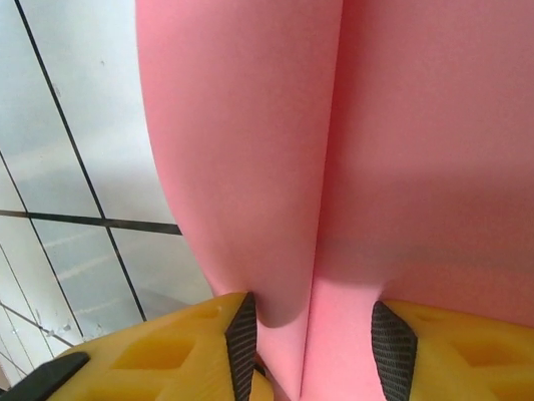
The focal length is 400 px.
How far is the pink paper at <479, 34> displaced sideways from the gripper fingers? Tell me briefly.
For the pink paper at <479, 34>: 19 mm right.
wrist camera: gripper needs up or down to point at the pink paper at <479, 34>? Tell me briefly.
Up in the wrist-cam view.
